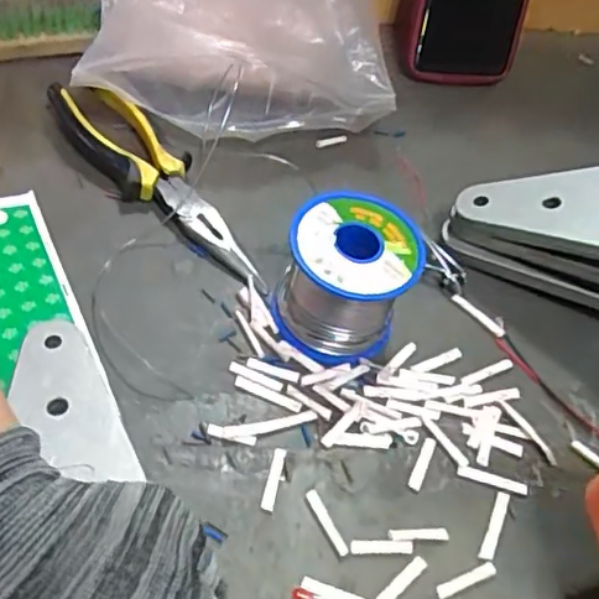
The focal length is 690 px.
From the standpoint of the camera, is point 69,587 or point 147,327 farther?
point 147,327

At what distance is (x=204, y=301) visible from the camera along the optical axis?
381mm

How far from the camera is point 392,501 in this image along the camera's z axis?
13.19 inches

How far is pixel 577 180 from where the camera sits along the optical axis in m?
0.407

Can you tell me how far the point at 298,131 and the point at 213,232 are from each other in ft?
0.355

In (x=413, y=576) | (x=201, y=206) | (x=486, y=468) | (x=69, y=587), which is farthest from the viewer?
(x=201, y=206)

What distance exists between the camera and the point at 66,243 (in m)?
0.385

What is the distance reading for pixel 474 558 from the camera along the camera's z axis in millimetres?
326

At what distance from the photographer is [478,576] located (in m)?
0.322

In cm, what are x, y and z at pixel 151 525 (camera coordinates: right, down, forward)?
(-4.5, 6.8, 21.2)

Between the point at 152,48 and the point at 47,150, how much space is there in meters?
0.095

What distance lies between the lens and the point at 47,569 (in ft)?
0.648

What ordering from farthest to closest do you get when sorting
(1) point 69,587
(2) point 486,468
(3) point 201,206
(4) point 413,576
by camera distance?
(3) point 201,206
(2) point 486,468
(4) point 413,576
(1) point 69,587

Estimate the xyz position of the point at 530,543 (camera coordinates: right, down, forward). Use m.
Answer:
(0.101, 0.107, 0.335)

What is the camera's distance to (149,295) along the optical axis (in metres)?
0.377

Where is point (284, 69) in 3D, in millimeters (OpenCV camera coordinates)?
(-10, -143, 419)

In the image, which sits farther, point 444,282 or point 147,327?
point 444,282

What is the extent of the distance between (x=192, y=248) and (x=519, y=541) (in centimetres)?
22.0

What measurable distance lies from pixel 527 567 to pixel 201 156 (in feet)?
0.931

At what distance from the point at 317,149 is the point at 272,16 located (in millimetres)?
93

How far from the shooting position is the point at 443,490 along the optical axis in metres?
0.343

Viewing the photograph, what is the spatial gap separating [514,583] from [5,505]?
0.220 m

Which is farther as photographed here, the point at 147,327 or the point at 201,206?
the point at 201,206
